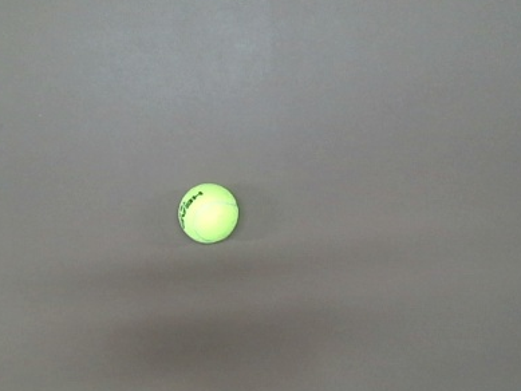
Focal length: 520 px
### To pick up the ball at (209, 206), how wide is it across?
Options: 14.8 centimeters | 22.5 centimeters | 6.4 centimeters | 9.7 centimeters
6.4 centimeters

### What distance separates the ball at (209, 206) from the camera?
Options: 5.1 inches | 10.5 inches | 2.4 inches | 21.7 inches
21.7 inches

